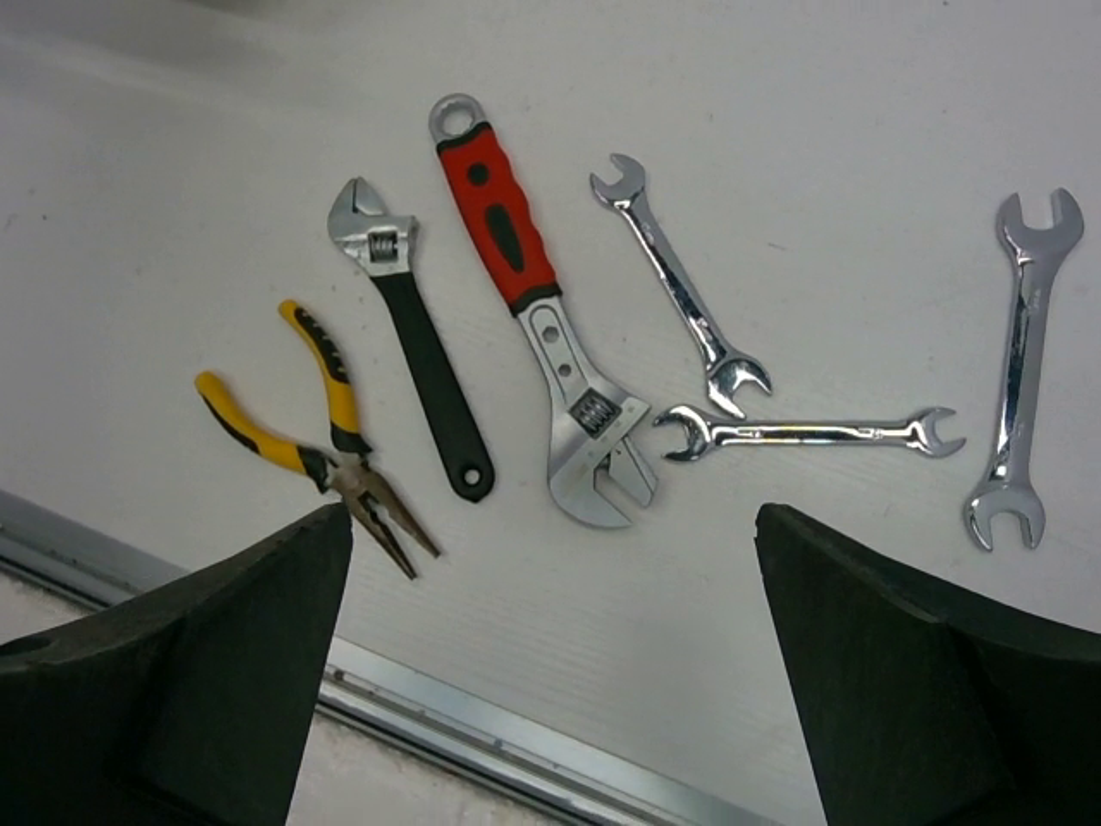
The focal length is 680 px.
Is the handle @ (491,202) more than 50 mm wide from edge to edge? No
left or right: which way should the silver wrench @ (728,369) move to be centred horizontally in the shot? left
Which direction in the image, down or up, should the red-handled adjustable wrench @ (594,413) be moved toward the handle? up
